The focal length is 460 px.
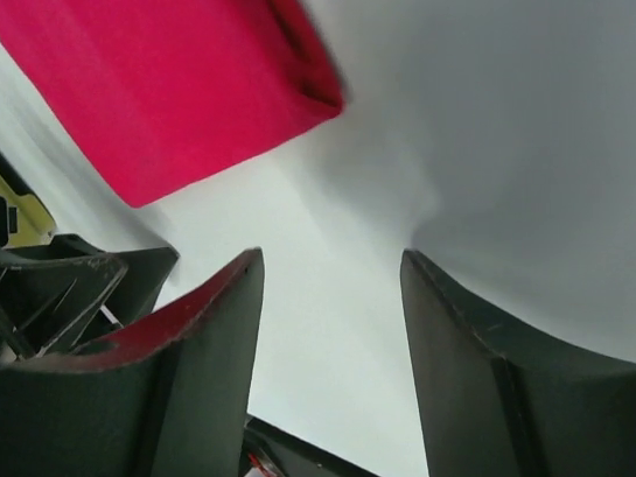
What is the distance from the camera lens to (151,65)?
0.193 m

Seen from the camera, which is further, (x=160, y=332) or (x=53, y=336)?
(x=53, y=336)

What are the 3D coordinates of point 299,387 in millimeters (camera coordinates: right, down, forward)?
(-13, 100, 305)

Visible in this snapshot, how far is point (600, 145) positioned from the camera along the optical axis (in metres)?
0.107

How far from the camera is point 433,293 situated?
4.49 inches

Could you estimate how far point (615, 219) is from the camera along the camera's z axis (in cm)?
11.3

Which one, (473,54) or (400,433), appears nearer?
(473,54)

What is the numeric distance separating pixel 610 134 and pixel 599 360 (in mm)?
63

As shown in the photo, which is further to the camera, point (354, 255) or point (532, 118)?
point (354, 255)

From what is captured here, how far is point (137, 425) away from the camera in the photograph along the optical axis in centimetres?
6.8

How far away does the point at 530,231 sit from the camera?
131 mm

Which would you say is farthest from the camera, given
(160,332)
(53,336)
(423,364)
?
(53,336)

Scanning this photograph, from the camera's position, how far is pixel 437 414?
0.366 ft

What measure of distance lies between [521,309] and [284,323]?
0.152 metres

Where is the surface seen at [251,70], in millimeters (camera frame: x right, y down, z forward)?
(-22, -56, 152)

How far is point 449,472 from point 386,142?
0.317ft

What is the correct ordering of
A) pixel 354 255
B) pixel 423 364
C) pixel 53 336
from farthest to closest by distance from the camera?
pixel 53 336 > pixel 354 255 > pixel 423 364

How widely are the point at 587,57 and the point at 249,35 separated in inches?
3.79

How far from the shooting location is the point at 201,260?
0.972 feet

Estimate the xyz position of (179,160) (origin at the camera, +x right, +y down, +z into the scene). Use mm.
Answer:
(-69, -39, 227)

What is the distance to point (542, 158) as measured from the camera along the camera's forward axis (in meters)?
0.117

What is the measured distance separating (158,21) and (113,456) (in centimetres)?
16.0

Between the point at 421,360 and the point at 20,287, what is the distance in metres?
0.261
